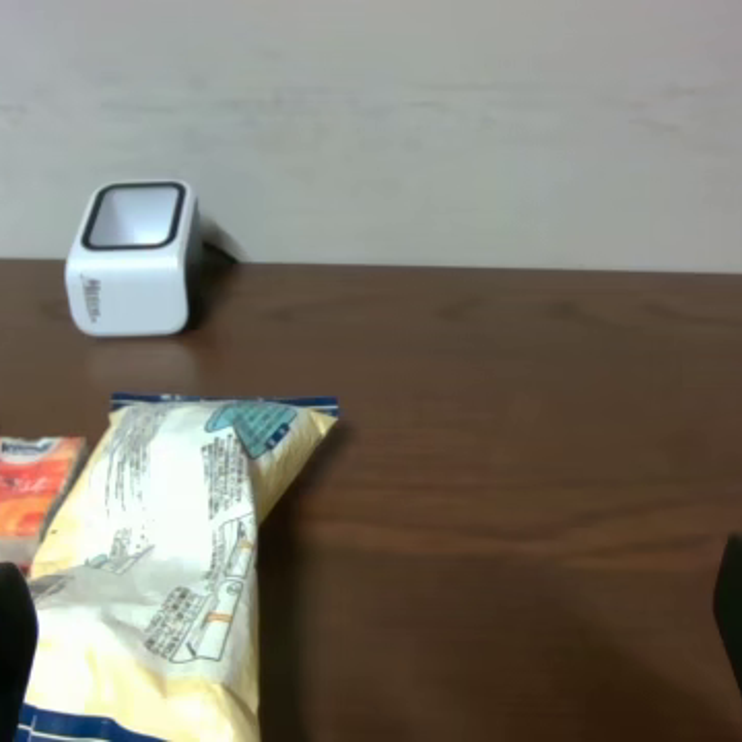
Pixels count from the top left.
Q1. If you counted objects on each side of the photo's vertical midline, which side's count, left or right, would leave out the chip bag seen at <143, 569>? Answer in JSON.
A1. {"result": "right"}

Q2. Suppose a fan blew on the orange packet seen at <19, 477> from the side that faces the centre of the picture. Which way would it get pushed, right or left? Answer in JSON.
A2. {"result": "left"}

